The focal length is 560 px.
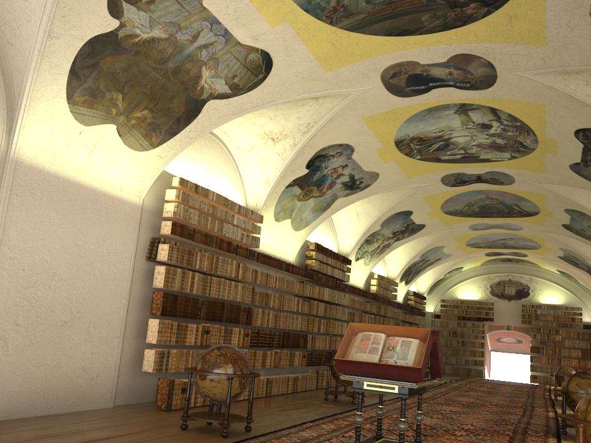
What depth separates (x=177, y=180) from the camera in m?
11.9

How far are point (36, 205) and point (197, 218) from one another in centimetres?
384

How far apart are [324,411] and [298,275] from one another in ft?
17.8

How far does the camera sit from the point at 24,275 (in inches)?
352

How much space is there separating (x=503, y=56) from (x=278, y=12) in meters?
4.52

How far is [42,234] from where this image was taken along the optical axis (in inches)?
365

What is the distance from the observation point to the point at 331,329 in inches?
795

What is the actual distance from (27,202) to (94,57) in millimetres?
2572

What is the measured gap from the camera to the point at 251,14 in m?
9.66

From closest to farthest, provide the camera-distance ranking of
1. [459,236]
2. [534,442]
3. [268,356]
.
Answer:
1. [534,442]
2. [268,356]
3. [459,236]

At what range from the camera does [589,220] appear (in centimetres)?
1976

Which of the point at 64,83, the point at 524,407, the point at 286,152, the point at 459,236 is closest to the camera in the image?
the point at 64,83

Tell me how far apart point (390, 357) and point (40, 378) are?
5809mm

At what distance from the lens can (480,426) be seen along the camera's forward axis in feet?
41.3

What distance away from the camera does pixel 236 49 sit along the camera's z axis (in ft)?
34.0

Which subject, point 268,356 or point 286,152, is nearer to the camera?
point 286,152

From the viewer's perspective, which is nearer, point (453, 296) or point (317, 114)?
point (317, 114)

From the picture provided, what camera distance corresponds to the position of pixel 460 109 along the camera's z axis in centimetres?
1376

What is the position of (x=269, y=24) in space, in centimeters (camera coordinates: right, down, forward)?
(-46, -353, 999)

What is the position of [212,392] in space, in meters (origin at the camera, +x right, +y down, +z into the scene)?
(-1.37, 2.82, 9.09)

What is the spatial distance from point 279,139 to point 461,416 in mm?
8464

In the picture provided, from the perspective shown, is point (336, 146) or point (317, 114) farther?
point (336, 146)

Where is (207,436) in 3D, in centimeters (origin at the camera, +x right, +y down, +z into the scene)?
(-139, 341, 876)
